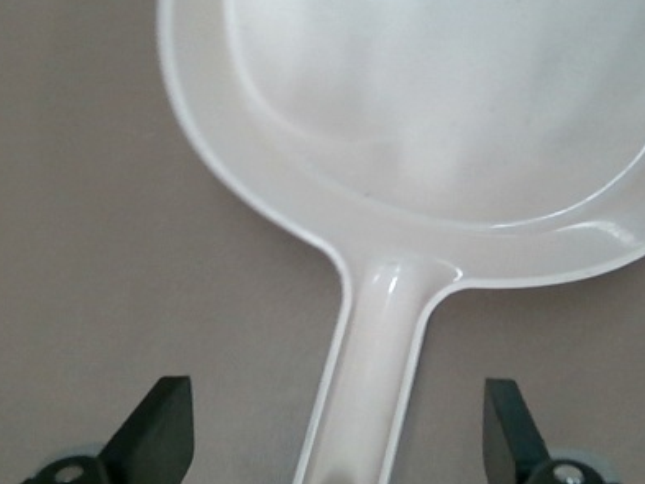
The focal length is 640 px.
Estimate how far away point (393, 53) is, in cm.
27.3
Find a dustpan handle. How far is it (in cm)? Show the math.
Location: (388, 302)
Opposite edges: (313, 407), (401, 428)
Apparent size = sqrt((401 - 313)^2 + (428 - 407)^2) = 90 px
Actual size: about 3.6 cm
Distance from the camera = focal length * actual size / apparent size = 640 * 3.6 / 90 = 25.6 cm
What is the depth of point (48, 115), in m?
0.286
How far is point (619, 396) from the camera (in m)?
0.274
